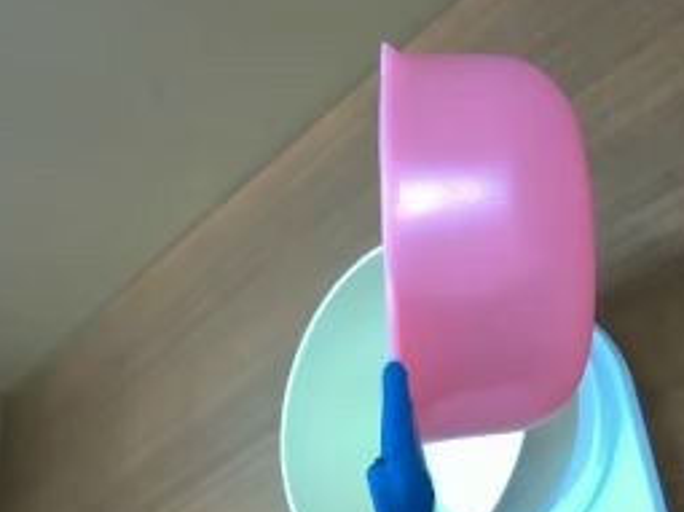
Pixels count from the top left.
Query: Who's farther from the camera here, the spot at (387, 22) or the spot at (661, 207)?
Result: spot at (387, 22)
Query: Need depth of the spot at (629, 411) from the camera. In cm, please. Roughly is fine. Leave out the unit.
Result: 39
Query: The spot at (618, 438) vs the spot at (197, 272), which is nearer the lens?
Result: spot at (618, 438)
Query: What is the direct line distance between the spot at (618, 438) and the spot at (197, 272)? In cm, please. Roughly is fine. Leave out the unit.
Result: 50
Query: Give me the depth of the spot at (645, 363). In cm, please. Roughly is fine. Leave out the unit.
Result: 42
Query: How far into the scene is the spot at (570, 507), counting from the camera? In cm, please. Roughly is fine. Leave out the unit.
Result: 38
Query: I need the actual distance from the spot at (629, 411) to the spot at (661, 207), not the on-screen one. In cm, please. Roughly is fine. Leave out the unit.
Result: 11
